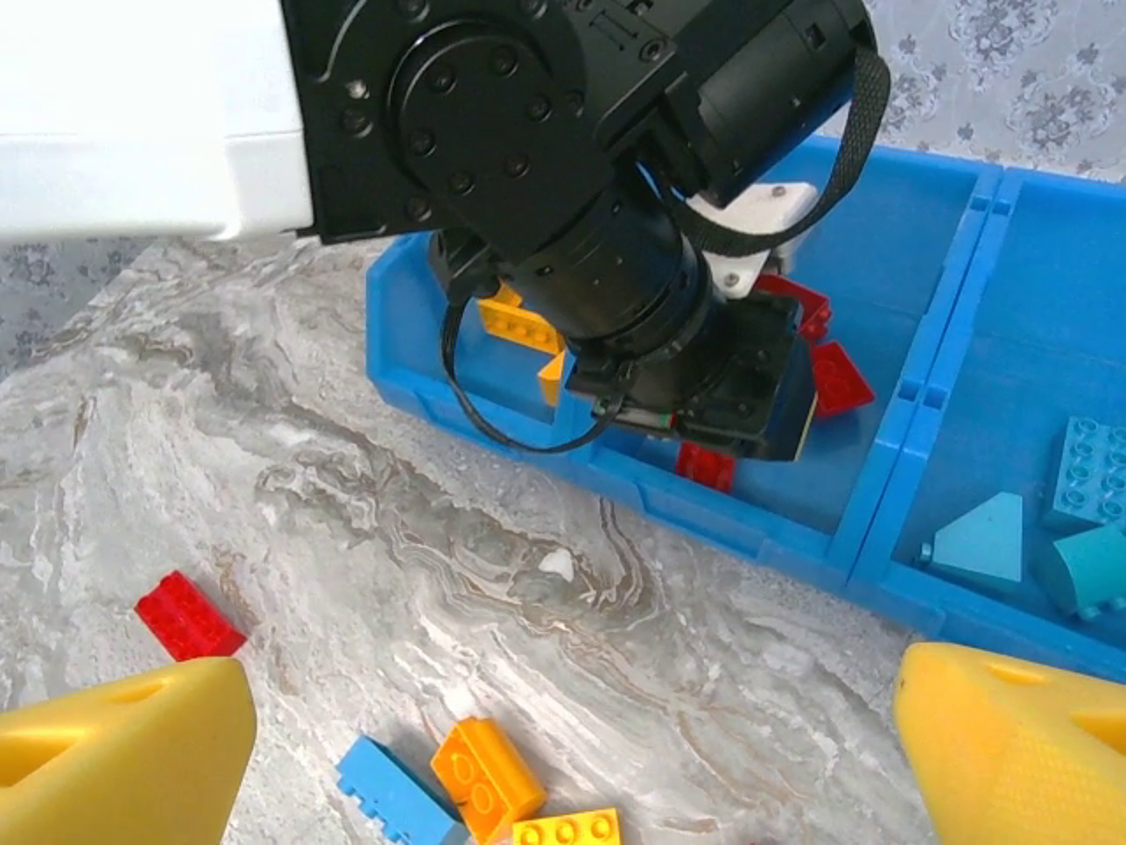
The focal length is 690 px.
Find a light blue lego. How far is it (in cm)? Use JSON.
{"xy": [975, 550], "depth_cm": 33.0}
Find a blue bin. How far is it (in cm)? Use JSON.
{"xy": [1030, 360], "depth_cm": 42.0}
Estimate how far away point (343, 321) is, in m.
0.553
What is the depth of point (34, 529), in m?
0.479
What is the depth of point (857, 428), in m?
0.412
